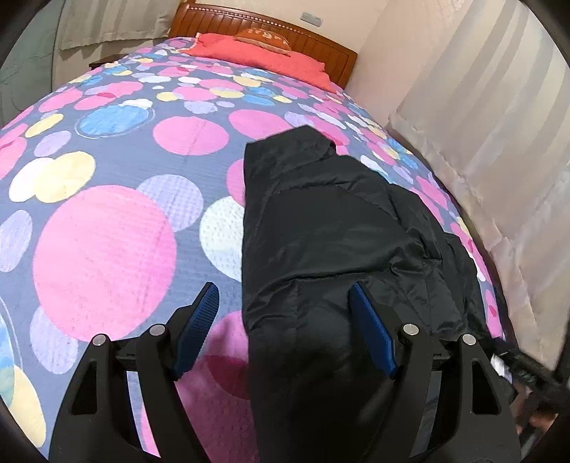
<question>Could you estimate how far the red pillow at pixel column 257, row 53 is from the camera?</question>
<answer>37.2 inches</answer>
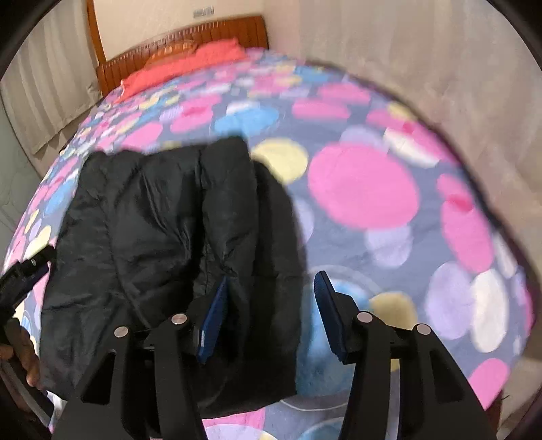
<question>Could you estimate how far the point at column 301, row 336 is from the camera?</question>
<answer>6.7 inches</answer>
